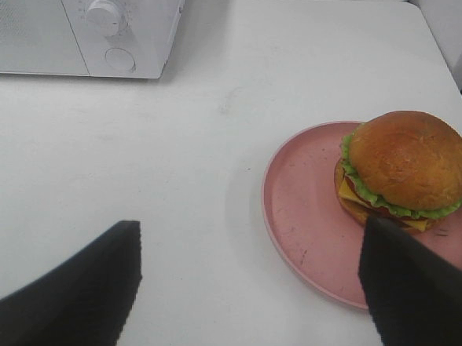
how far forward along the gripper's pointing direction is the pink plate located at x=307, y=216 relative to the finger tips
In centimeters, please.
23.9 cm
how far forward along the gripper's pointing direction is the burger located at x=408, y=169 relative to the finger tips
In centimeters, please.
18.7 cm
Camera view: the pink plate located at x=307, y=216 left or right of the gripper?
right
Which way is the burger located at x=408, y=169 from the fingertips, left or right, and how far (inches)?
5.1 in right
